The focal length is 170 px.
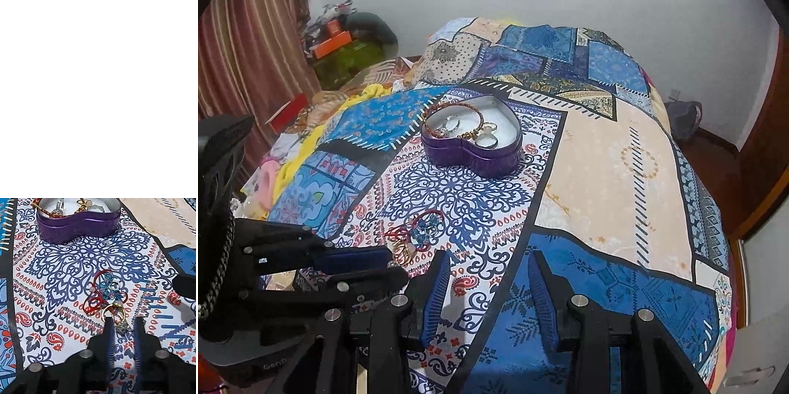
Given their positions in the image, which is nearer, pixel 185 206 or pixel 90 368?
pixel 90 368

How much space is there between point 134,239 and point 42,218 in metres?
0.106

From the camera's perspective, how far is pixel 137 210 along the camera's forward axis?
9.16 inches

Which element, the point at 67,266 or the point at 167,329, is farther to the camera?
the point at 67,266

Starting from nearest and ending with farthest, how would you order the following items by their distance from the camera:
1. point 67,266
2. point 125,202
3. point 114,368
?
1. point 114,368
2. point 67,266
3. point 125,202

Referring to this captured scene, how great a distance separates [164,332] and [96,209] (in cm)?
15.6

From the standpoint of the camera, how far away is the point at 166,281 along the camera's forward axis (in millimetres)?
148

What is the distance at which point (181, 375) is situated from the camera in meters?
0.061

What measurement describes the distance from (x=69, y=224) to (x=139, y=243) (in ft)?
0.262

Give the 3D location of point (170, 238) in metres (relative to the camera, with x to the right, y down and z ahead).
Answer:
(0.089, -0.071, 0.184)

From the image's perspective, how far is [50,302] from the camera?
0.143 meters

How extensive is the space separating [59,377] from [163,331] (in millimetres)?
87

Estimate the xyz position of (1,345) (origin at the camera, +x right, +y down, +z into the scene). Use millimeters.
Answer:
(-86, 45, 124)

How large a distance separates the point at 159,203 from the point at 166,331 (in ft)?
0.833

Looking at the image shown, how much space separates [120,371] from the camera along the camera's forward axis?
0.109 metres

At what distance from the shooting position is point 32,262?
16.8cm

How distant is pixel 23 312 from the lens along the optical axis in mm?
140

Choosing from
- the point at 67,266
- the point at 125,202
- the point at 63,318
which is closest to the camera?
the point at 63,318

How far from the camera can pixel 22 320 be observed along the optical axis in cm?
13.6

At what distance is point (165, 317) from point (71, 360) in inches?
3.38

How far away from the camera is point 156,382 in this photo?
0.215ft

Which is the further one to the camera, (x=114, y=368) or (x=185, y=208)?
(x=185, y=208)

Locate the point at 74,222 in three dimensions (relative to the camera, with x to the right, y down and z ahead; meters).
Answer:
(-0.027, -0.076, 0.163)
